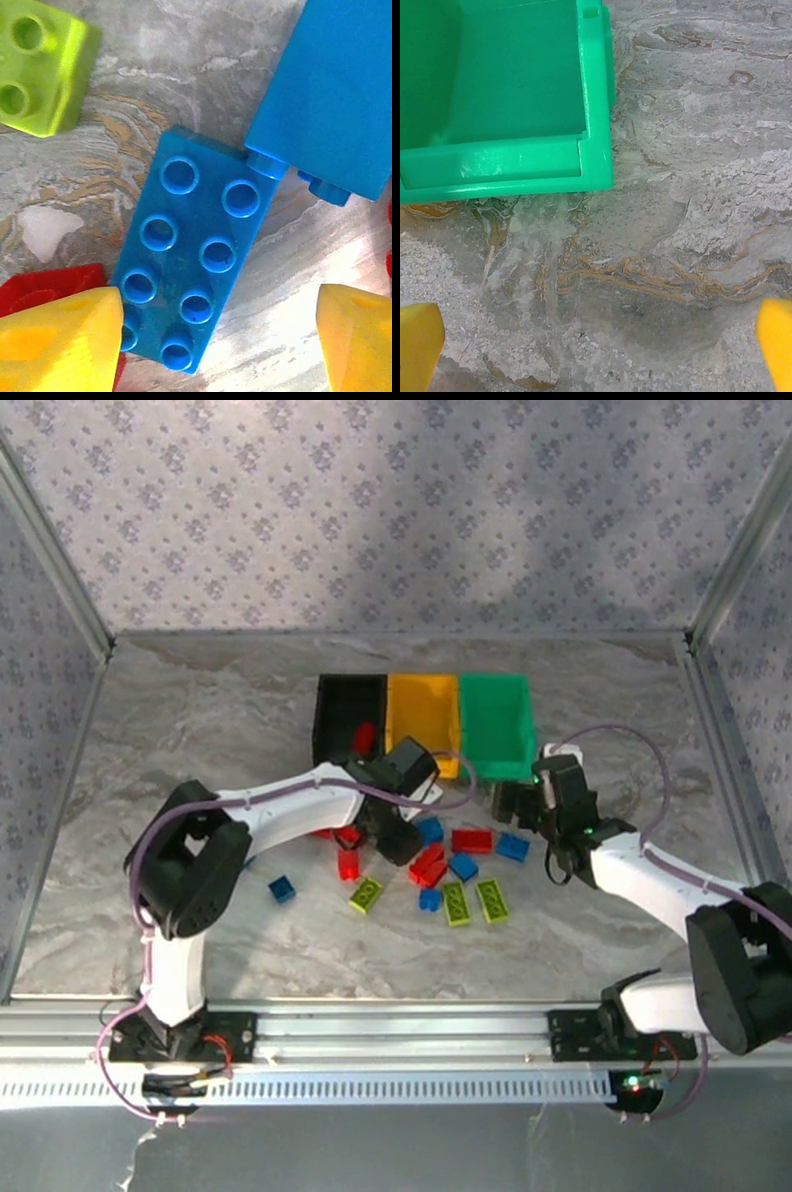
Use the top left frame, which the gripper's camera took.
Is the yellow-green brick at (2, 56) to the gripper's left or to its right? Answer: My answer: left.
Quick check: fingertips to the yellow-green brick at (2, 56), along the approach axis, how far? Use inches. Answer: Estimated 0.9 in.
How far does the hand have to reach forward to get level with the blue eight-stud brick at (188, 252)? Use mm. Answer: About 8 mm along the axis.
